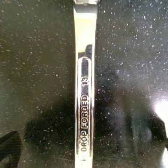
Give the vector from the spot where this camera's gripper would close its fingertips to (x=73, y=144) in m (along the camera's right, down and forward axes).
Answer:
(-0.012, 0.005, 0.007)

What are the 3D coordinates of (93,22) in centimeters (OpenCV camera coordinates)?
(0.7, -4.1, 10.1)

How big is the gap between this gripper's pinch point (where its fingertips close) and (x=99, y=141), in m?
0.009

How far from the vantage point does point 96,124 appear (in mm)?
102

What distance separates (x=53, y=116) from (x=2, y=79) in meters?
0.043

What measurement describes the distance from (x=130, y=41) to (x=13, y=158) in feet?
0.346

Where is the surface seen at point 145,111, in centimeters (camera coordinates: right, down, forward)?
(4.2, 1.8, 9.9)

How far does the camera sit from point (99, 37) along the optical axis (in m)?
0.101

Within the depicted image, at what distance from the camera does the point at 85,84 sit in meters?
0.101

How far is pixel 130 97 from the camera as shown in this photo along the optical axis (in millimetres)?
100

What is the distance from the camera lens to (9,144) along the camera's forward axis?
0.296 feet

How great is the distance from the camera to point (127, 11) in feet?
0.325

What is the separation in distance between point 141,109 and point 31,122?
7.5cm

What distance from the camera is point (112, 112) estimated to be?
101 millimetres

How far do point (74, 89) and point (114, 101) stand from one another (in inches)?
1.09

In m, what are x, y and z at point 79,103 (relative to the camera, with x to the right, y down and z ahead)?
(-0.003, 0.013, 0.101)

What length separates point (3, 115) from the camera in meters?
0.107

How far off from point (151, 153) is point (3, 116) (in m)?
0.105

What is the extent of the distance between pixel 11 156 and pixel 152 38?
0.381ft

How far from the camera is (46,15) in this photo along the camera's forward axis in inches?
4.04

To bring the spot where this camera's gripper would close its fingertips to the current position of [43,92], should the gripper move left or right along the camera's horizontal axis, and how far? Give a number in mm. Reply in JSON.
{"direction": "left", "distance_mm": 32}
